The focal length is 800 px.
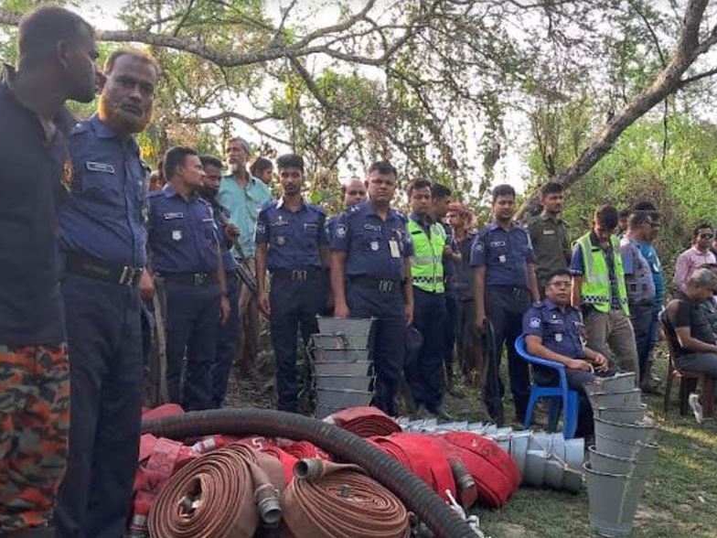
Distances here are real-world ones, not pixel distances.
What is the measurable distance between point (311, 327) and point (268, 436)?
6.73 feet

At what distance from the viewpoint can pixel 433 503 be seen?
3.35 metres

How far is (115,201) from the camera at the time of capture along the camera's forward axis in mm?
2956

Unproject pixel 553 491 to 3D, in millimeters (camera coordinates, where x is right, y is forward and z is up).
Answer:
(1141, 4686, -1301)

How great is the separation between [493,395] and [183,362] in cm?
246

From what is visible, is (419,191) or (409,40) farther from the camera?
(409,40)

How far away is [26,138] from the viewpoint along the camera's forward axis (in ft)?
7.72

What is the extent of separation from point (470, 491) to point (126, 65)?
258 centimetres

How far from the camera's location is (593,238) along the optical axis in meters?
6.87

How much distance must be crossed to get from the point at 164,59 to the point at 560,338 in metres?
6.92

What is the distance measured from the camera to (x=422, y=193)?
21.4 feet

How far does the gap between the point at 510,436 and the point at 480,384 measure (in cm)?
283

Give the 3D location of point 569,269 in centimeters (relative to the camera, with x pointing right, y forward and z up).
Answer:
(178, 676, 0)

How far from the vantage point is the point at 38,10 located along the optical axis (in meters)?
2.45

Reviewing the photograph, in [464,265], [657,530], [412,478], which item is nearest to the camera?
[412,478]

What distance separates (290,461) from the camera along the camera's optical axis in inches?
139

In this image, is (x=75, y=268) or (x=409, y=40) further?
(x=409, y=40)

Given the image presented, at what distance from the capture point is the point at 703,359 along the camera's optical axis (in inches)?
277

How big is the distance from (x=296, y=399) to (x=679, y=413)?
3644 mm

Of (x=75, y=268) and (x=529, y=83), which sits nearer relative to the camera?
(x=75, y=268)

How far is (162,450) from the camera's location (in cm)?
357

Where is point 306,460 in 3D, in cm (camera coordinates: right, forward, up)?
(-20, 319, -76)

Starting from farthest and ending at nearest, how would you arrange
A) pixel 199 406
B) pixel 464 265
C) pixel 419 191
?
1. pixel 464 265
2. pixel 419 191
3. pixel 199 406
